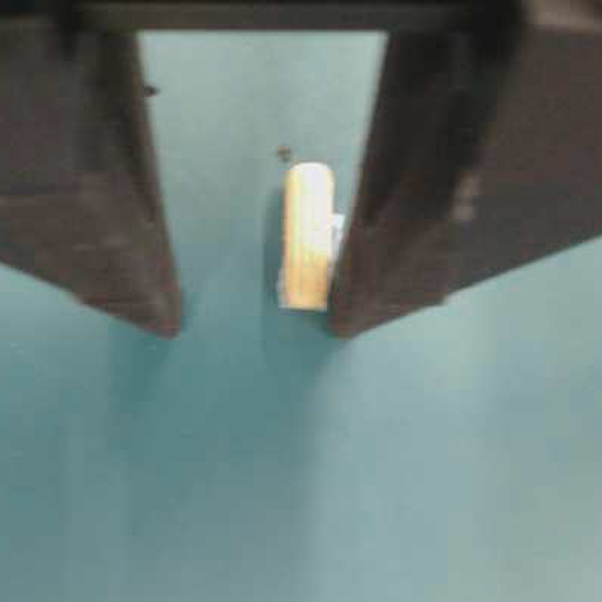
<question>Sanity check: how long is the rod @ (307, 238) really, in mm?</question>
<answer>It measures roughly 23 mm.</answer>
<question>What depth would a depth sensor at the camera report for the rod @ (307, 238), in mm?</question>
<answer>Approximately 153 mm.</answer>
